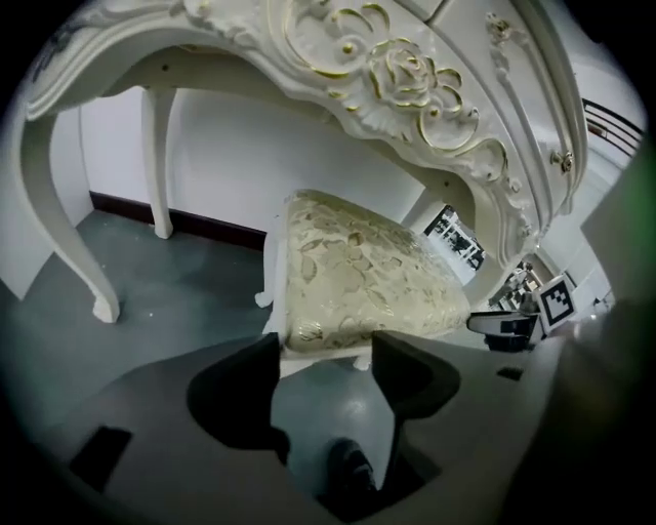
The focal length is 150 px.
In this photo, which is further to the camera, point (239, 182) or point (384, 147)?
point (239, 182)

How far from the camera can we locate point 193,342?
312 millimetres

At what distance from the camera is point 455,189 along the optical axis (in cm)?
37.3

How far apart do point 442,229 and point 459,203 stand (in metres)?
5.634

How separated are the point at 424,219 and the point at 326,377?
63.6 cm

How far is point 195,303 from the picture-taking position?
15.16 inches

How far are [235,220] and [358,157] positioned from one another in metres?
0.495

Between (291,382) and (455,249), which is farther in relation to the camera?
(455,249)

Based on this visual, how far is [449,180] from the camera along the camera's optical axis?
1.250 ft

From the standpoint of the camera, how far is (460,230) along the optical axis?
414.9 centimetres

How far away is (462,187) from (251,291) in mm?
764

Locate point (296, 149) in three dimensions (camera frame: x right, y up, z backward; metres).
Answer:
(-0.091, 0.331, -0.399)

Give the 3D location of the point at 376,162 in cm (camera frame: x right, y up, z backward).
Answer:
(16.4, 32.5, -45.2)

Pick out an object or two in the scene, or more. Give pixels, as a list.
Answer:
- grey floor [163, 298]

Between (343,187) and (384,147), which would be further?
(343,187)

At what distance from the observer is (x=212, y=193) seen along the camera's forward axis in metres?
0.442

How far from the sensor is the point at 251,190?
0.465 metres

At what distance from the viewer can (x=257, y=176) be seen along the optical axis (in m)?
0.438
